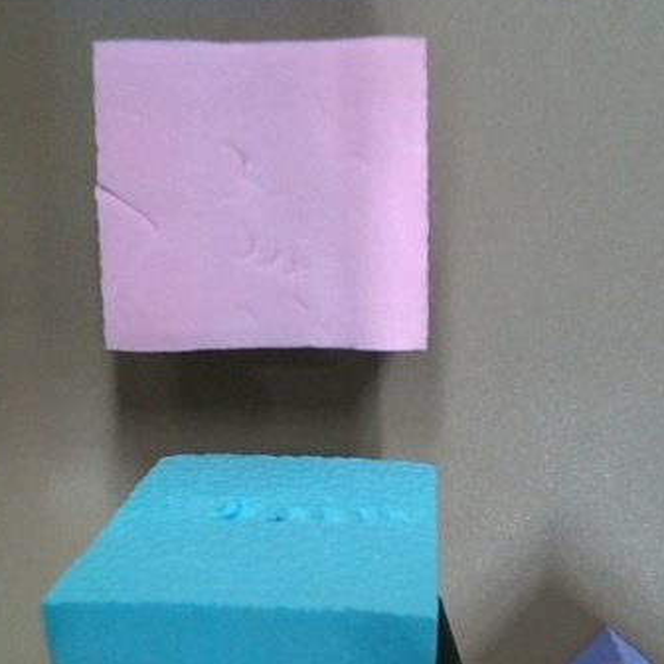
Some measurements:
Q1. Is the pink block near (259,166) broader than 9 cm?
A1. No.

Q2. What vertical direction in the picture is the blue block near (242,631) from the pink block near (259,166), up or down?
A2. Down.

